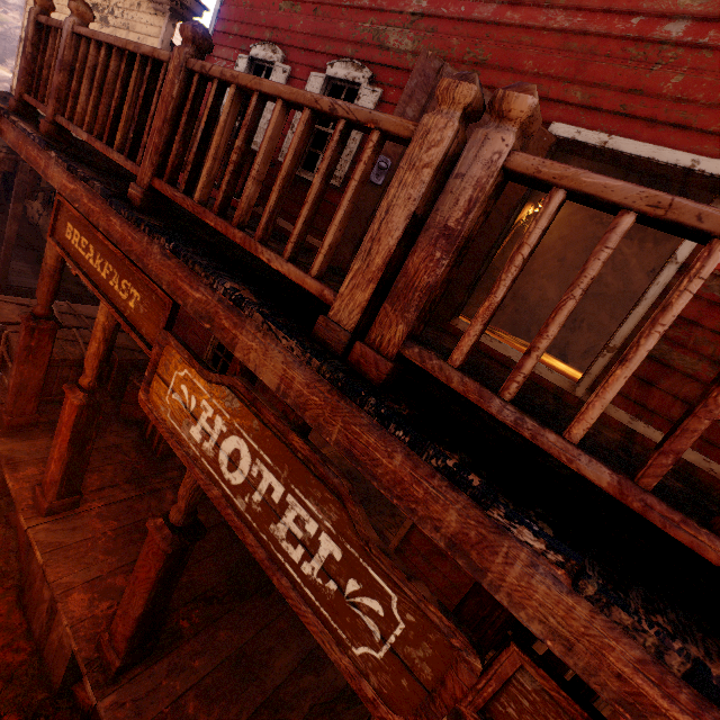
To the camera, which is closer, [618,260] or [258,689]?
[258,689]

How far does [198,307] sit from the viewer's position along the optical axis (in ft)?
5.95

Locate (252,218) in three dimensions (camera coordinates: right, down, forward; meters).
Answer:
(-1.71, -2.25, 5.74)

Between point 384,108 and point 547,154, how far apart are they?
7.91ft

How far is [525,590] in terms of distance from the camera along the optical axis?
1.01m

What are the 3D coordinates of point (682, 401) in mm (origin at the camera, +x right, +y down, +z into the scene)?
(2964, 378, 3311)

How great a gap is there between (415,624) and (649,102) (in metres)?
4.79

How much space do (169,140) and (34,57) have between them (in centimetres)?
289

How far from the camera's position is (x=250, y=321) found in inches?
63.8

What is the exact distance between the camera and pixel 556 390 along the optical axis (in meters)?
3.85

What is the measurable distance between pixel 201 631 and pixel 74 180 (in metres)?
4.44

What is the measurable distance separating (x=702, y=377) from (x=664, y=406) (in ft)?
1.26

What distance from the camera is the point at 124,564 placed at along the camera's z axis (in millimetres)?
4109

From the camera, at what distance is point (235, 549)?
194 inches

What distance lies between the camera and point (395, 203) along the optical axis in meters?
1.37

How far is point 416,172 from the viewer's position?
4.34 feet

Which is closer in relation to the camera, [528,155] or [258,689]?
[528,155]

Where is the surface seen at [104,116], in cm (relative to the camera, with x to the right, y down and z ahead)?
(-198, -189, 279)

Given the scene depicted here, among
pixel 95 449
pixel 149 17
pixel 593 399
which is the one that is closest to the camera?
pixel 593 399

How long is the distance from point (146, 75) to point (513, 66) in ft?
12.7

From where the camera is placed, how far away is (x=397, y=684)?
4.03ft

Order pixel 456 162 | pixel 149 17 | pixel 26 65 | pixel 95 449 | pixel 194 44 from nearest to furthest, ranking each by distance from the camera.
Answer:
pixel 456 162 < pixel 194 44 < pixel 26 65 < pixel 95 449 < pixel 149 17
